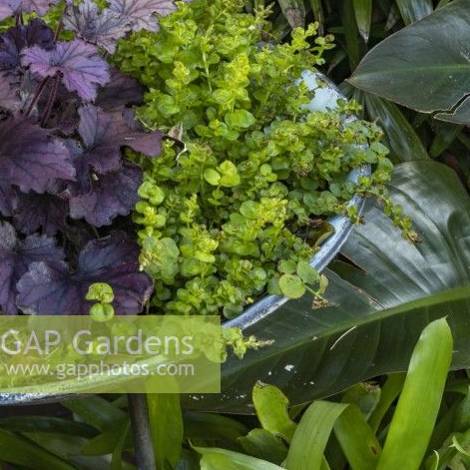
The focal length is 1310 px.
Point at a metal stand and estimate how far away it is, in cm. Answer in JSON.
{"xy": [142, 440], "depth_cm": 146.5}
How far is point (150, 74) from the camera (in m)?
1.347
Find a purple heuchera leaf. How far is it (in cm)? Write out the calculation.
Position in the image: (89, 270)
Edge pixels: (17, 296), (138, 268)
Size in the image = sqrt((138 - 17)^2 + (296 - 268)^2) = 124 px
Physical size ≈ 11.4 cm
Depth = focal length * physical size / size in the image = 1310 * 11.4 / 124 = 120.4 cm
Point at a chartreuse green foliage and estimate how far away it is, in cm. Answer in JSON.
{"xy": [241, 156], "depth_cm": 133.5}
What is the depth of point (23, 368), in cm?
122.2
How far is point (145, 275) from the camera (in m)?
1.219
